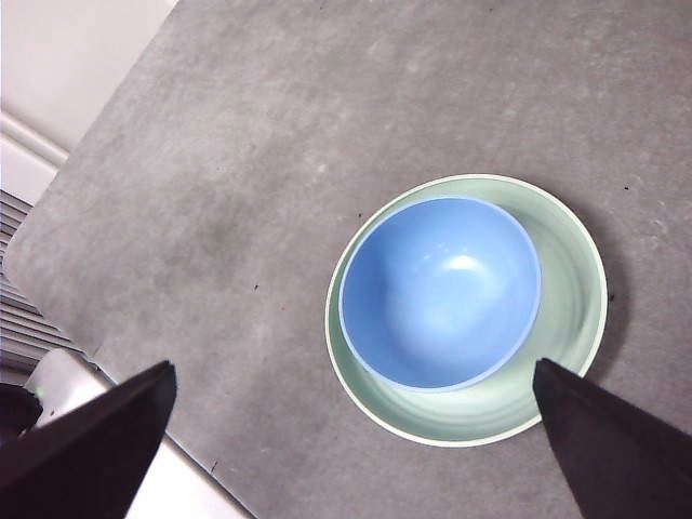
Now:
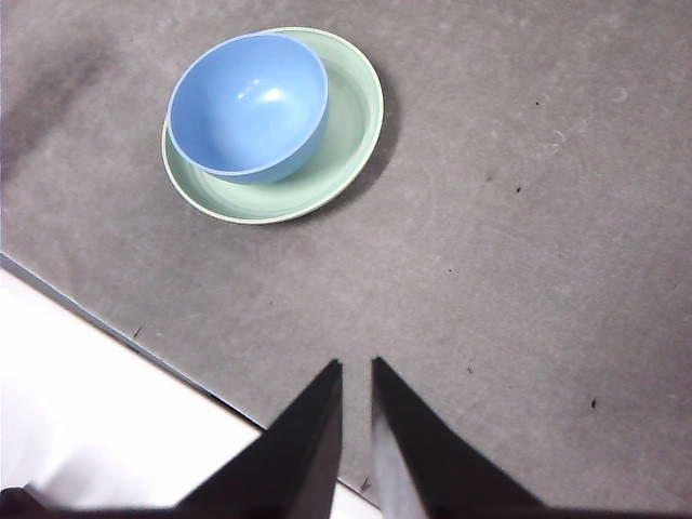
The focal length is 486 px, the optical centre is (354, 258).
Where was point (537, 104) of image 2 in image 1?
[630, 190]
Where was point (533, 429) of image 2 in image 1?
out of view
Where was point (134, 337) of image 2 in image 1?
[212, 470]
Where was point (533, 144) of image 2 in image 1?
[628, 241]
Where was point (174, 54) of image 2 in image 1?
[254, 178]
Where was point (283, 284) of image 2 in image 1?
[348, 418]
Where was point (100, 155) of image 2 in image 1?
[191, 281]
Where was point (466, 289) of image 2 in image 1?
hidden
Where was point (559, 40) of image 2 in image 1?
[652, 110]
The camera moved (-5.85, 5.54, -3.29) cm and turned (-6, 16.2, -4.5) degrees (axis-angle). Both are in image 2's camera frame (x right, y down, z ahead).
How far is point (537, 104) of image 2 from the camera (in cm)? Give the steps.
Match in image 1: (630, 190)
Lens distortion: small
Without the rotation = (630, 190) rotated by (6, -16.2, 4.5) degrees = (479, 162)
Parallax in x = 479 - 537 = -58 px
Pixels from centre = 479 - 354 = 125 px
Depth = (focal length * move right - pixels from centre * move ahead) / parallax = (486 * (-5.85) - 125 * (-3.29)) / (-58) = (-2843.1 - (-411.25)) / (-58) = -2431.85 / (-58) = 41.9 cm
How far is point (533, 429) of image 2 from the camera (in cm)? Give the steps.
Match in image 1: out of view, so can't triangulate
Estimated depth ~ 32.5 cm
